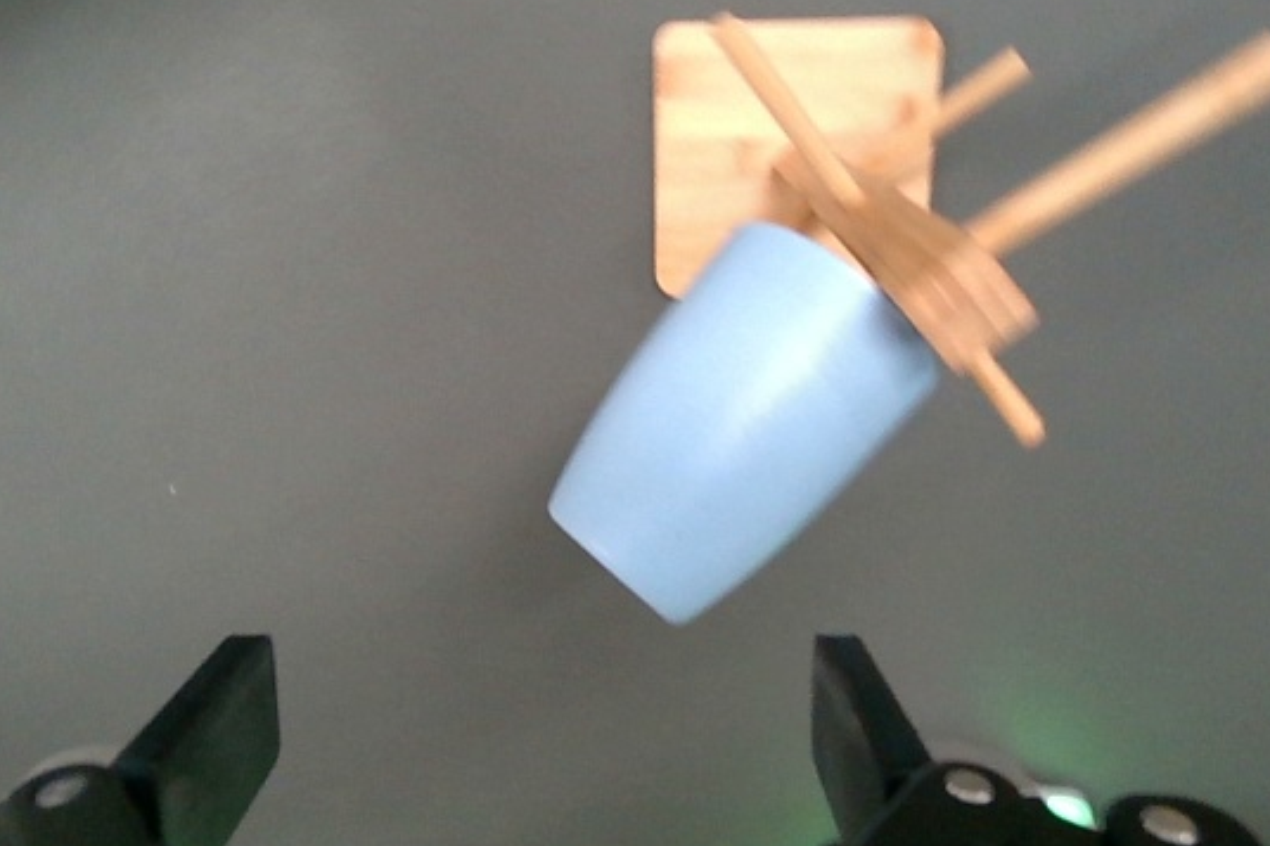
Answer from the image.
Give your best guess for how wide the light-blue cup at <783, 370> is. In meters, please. Best guess: 0.072 meters.
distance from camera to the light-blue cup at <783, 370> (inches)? About 10.0 inches.
